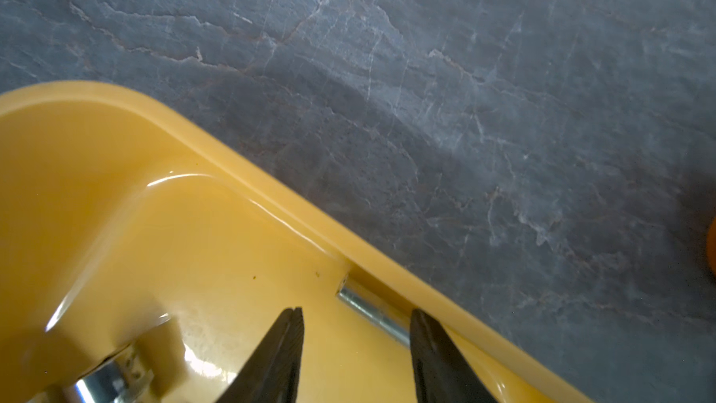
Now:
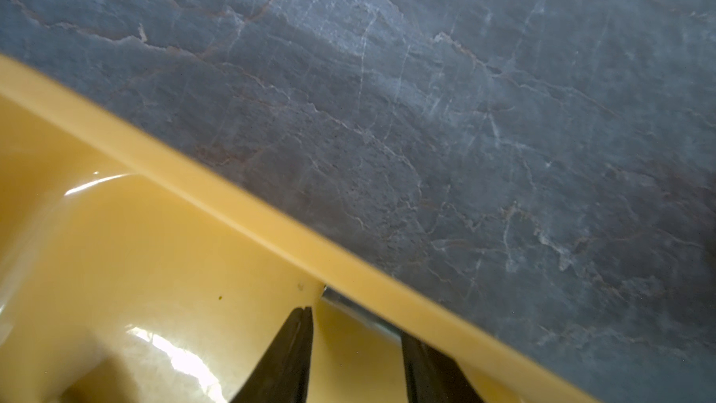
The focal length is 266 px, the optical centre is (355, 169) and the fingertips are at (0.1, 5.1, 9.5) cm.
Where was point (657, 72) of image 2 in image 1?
[621, 79]
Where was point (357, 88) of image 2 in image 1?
[366, 95]
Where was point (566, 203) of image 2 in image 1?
[542, 189]
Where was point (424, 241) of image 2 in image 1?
[420, 218]
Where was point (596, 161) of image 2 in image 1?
[567, 154]
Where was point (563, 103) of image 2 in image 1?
[538, 105]
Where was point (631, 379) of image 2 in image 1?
[601, 340]
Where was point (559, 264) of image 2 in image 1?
[536, 240]
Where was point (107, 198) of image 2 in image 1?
[174, 190]
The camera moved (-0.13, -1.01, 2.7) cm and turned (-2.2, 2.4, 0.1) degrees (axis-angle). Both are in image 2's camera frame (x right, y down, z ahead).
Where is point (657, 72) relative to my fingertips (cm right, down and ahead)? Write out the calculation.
In image 1: (621, 79)
Lens distortion: small
With the camera's turn undone = (621, 79) rotated by (2.2, -2.4, -0.1) degrees = (603, 71)
Disparity in x = 603 - 657 = -54 px
Pixels from centre = 603 - 355 = 248 px
Depth = (focal length · move right - pixels from centre · move ahead) / disparity = (266 · (-0.13) - 248 · 2.7) / (-54) = (-34.58 - 669.6) / (-54) = -704.18 / (-54) = 13.0 cm
Right of the camera ≈ 14.8 cm
Down from the camera ≈ -4.4 cm
From the fingertips = (right, down, depth) - fingertips = (14.8, -4.4, 13.0) - (0.1, 5.1, 9.5) = (14.7, -9.5, 3.5) cm
Between the fingers? no
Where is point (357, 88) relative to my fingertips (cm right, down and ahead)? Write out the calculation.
In image 1: (366, 95)
Lens distortion: small
With the camera's turn undone = (366, 95) rotated by (2.2, -2.4, -0.1) degrees = (355, 84)
Disparity in y = 84 - 88 = -4 px, too small to triangulate
Depth by eye ≈ 11.8 cm
Right of the camera ≈ 0.1 cm
Down from the camera ≈ -3.3 cm
From the fingertips = (right, down, depth) - fingertips = (0.1, -3.3, 11.8) - (0.1, 5.1, 9.5) = (0.0, -8.4, 2.3) cm
Between the fingers? no
